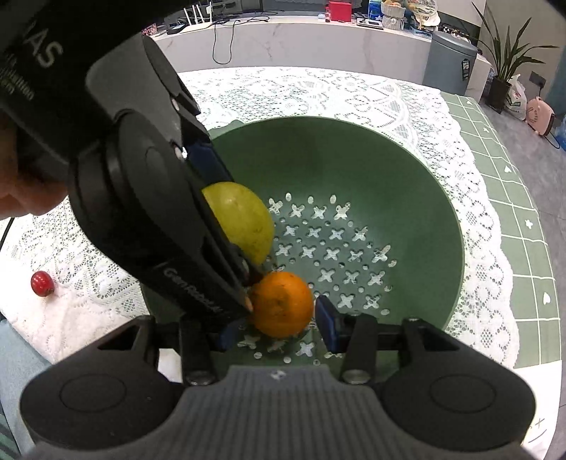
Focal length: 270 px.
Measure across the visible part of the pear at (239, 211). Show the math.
Actual span: about 5.7 cm
Edges: (223, 182), (266, 256)
Span in pixels = sqrt((266 - 223)^2 + (256 - 182)^2) = 86 px
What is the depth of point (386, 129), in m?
0.314
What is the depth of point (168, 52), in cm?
128.1
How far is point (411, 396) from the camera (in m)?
0.046
